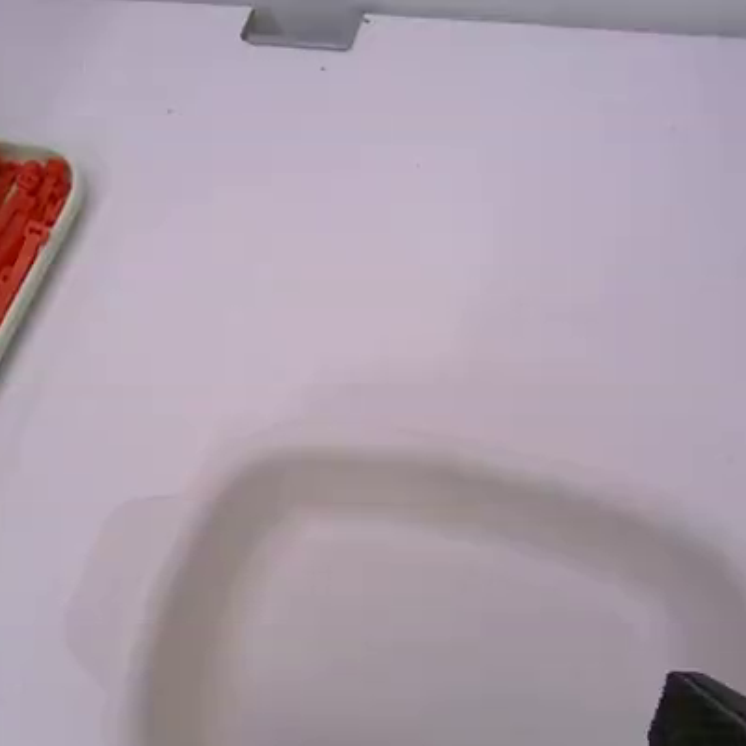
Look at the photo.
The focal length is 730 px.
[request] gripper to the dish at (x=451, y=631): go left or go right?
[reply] Right
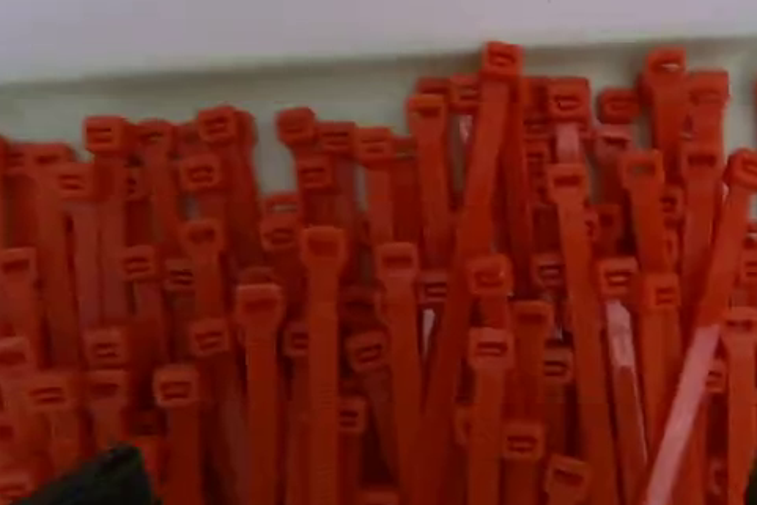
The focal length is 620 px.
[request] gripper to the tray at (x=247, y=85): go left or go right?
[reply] Left
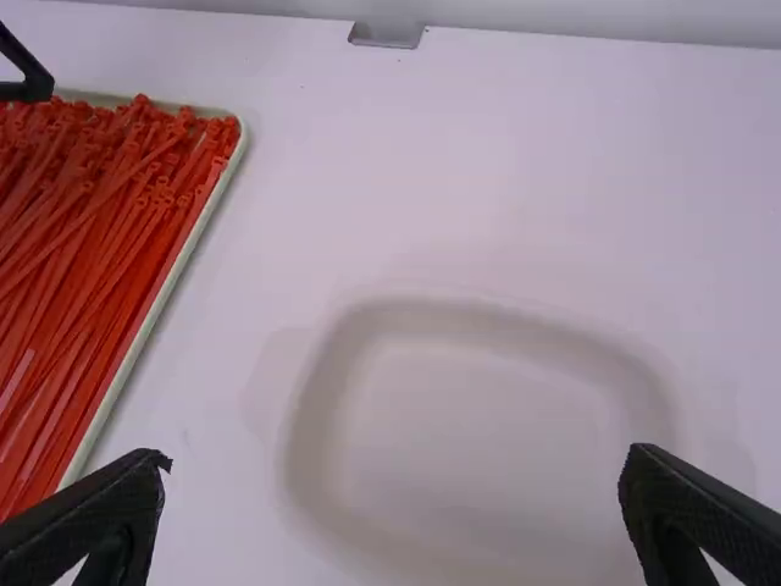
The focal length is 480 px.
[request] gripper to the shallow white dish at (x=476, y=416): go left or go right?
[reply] Right
